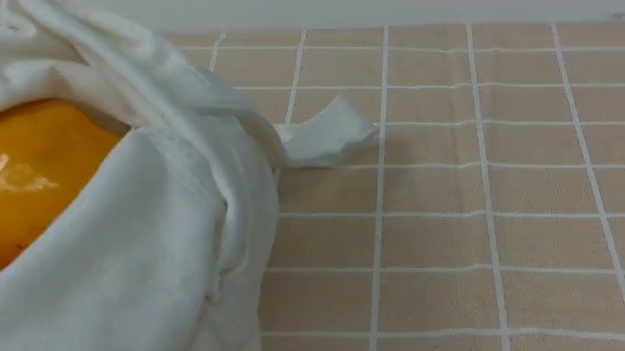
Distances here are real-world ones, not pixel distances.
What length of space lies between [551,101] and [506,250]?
14.4 cm

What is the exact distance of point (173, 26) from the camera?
0.64m

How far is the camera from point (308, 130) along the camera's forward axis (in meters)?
0.49

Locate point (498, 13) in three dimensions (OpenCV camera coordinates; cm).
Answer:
(11.6, -10.1, 62.5)

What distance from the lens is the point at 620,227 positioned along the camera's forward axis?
0.44 meters

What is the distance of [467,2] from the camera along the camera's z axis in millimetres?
621

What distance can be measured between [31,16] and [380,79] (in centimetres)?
22.7

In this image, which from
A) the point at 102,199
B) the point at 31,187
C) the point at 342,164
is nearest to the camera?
the point at 102,199

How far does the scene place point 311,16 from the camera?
62.9 cm

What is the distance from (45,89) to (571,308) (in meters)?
0.22

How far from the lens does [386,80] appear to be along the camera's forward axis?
0.56 m

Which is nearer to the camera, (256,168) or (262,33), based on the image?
(256,168)

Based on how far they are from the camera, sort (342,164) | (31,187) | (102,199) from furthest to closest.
1. (342,164)
2. (31,187)
3. (102,199)

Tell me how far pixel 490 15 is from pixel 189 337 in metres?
0.42

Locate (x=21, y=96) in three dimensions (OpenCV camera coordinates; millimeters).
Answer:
(-108, -29, 370)

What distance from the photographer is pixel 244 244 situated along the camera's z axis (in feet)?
0.94

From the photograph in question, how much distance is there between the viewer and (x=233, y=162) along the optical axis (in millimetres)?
304

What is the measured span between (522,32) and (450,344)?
0.975 feet

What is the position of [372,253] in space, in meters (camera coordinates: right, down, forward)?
(0.026, 0.033, 0.423)

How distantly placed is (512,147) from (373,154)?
7.0 cm

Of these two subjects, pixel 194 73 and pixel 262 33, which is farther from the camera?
pixel 262 33

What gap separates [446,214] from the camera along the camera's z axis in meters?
0.45
